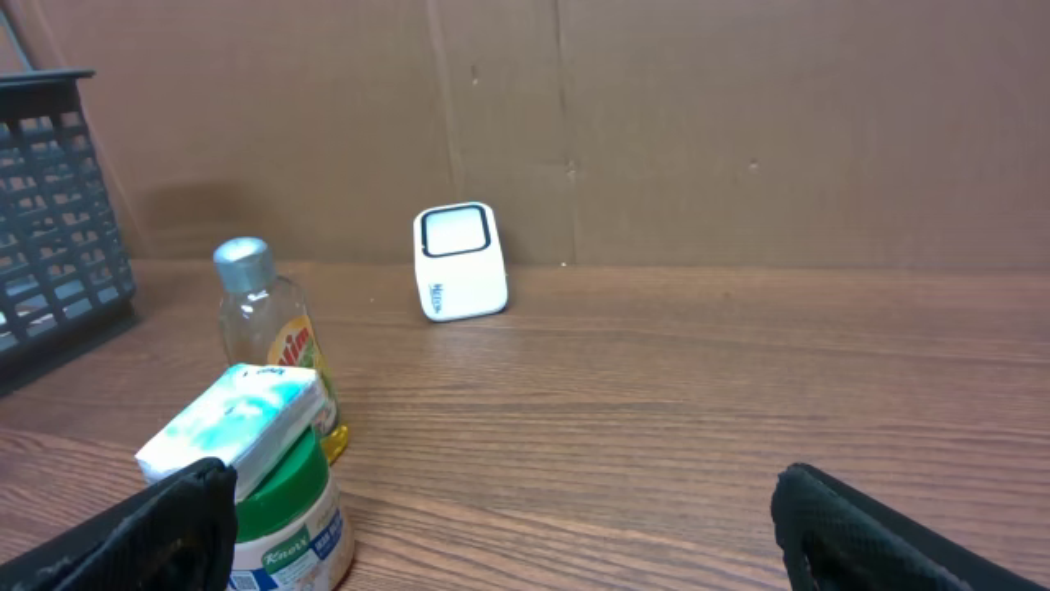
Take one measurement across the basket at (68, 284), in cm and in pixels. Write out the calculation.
Actual span: about 26.7 cm
Opposite edges: (67, 71), (67, 335)
Apparent span = 335 - 71 = 264 px
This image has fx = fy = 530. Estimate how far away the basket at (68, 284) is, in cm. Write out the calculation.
Distance = focal length * actual span / apparent span = 530 * 26.7 / 264 = 53.6 cm
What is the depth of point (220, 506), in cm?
9.0
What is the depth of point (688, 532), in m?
0.292
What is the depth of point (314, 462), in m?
0.265
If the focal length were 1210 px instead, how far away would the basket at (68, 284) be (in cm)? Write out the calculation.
Distance = focal length * actual span / apparent span = 1210 * 26.7 / 264 = 122.4 cm
